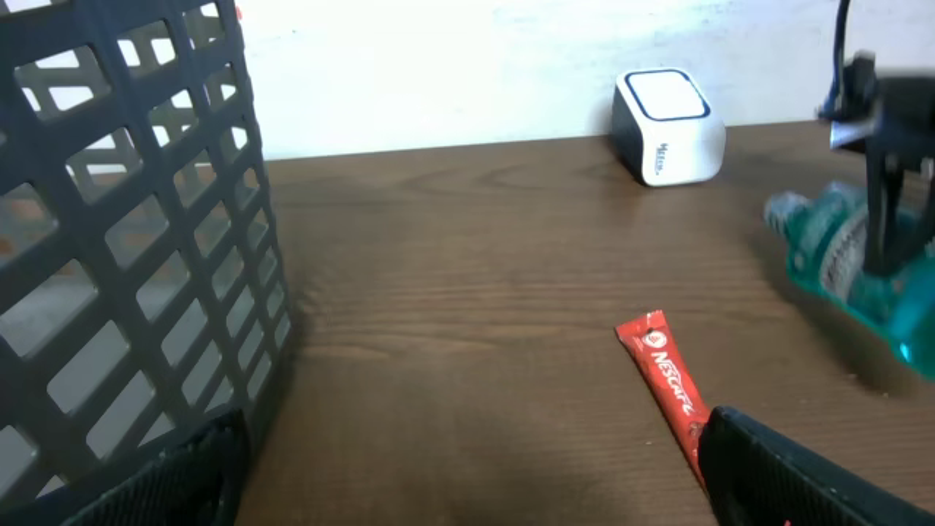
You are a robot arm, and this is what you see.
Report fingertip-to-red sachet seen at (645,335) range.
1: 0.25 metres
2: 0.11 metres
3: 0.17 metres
1
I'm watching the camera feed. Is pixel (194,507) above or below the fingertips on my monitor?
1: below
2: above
1
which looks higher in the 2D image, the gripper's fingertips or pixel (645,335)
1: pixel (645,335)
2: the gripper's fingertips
1
